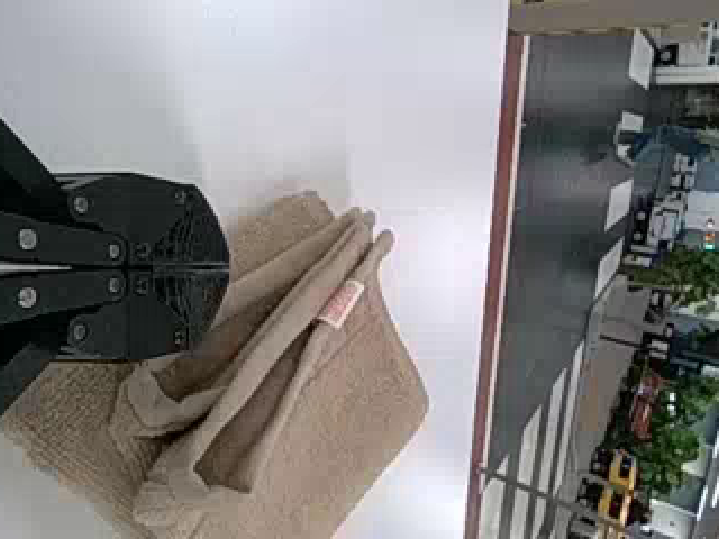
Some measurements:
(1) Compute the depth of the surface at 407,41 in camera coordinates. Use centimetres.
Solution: 35.5
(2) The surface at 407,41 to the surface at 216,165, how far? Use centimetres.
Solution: 18.9
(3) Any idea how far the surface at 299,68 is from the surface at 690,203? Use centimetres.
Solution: 1424.5
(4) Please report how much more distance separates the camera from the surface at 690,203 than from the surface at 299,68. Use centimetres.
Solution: 1139.2
